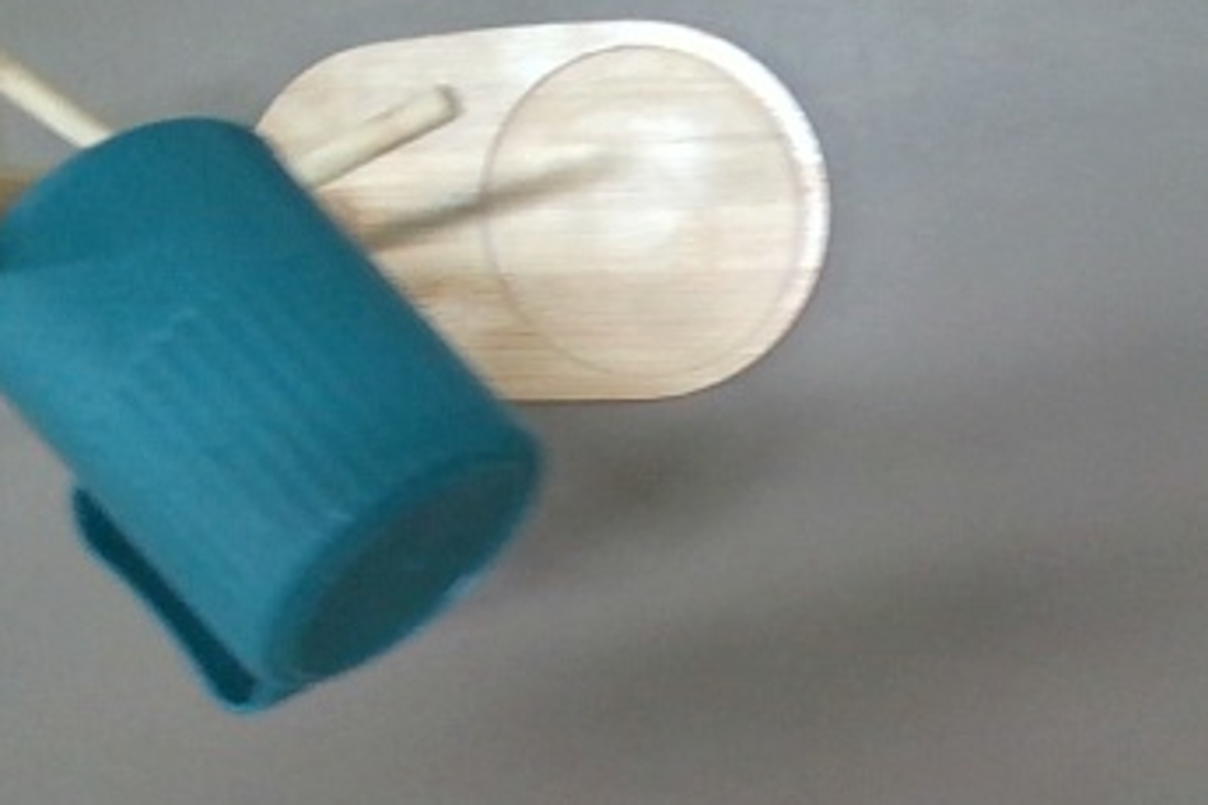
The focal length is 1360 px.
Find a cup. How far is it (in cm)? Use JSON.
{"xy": [250, 404], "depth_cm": 25.6}
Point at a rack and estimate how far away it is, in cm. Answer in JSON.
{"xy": [628, 211], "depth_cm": 50.2}
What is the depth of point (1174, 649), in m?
0.545
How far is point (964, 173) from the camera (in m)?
0.505
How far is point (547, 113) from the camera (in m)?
0.494
